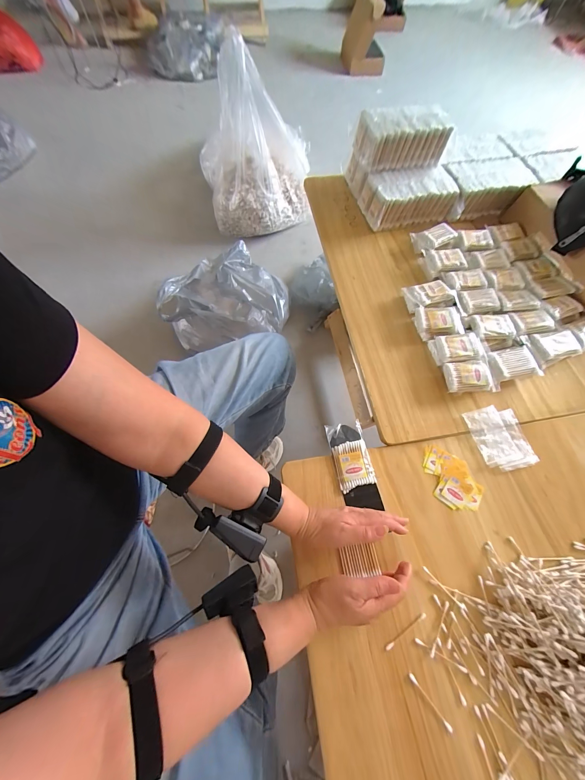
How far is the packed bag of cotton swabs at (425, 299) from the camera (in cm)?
60.6
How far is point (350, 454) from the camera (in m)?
0.48
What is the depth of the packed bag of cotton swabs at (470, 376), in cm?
52.9
